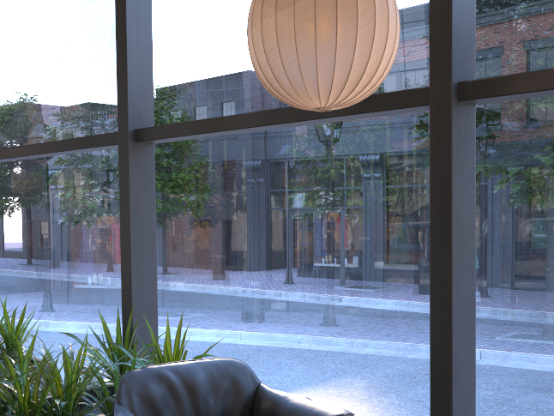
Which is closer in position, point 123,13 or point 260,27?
point 260,27

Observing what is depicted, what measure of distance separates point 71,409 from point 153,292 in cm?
126

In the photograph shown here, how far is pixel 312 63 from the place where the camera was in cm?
222

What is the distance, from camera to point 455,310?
123 inches

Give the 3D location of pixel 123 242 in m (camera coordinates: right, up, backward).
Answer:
(-0.92, -0.20, -4.50)

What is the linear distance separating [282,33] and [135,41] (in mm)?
2490

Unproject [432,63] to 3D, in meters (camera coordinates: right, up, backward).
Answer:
(0.62, 0.58, -3.16)

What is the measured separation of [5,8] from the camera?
18.8ft

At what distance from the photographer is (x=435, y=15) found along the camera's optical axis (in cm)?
315

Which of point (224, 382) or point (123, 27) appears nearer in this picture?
point (224, 382)

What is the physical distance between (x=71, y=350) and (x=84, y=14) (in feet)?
7.42

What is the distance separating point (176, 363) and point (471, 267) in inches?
56.0

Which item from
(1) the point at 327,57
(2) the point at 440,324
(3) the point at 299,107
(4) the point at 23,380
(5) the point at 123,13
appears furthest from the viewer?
(5) the point at 123,13

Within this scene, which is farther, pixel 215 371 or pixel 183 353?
pixel 183 353

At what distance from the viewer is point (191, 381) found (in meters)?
3.53

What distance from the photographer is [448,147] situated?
3.11 m

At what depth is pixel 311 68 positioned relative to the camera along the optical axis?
7.30ft

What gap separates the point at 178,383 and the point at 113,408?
1.10 feet

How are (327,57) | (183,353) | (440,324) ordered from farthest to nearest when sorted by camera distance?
(183,353) → (440,324) → (327,57)

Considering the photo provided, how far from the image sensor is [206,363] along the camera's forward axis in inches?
143

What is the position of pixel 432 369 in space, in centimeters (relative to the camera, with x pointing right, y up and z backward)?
(64, -66, -315)

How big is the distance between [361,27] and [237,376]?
2.03m

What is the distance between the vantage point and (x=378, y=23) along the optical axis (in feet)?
7.33
